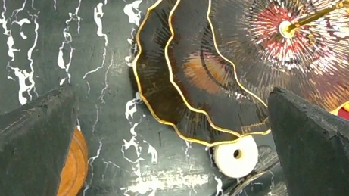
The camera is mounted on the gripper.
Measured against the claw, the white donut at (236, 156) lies right.
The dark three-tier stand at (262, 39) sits 152 millimeters from the gripper's fingertips.
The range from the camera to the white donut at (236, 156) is 507 millimeters.
